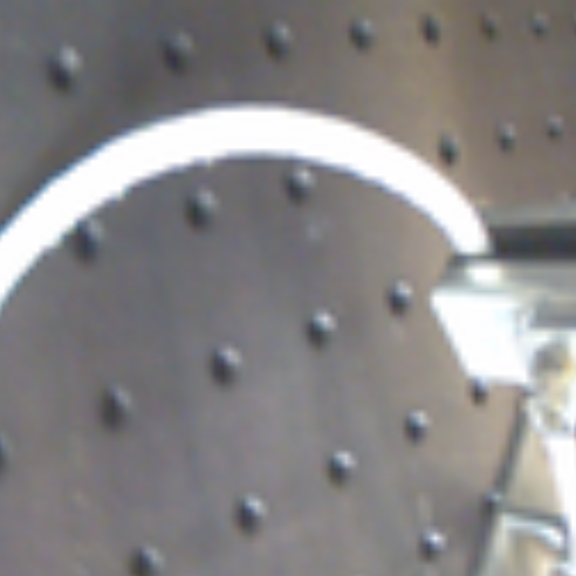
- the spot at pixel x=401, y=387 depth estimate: 0.176 metres
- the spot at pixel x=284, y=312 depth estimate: 0.157 metres
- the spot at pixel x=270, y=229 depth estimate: 0.156 metres
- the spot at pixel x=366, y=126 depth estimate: 0.171 metres
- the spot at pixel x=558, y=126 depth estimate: 0.217 metres
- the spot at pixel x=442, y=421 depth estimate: 0.183 metres
